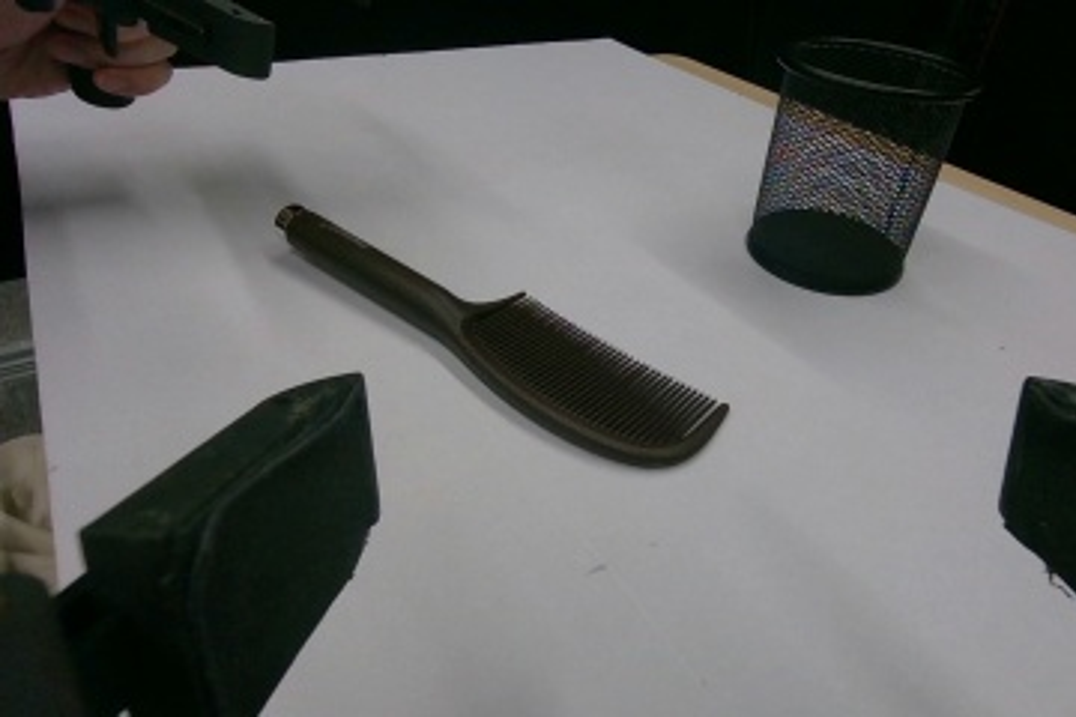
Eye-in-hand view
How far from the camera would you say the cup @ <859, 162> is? About 28.5cm
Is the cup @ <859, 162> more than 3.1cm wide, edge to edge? Yes
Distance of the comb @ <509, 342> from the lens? About 25.3cm
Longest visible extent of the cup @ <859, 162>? About 12.0cm
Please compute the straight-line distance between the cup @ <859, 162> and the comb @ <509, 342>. About 17.1cm
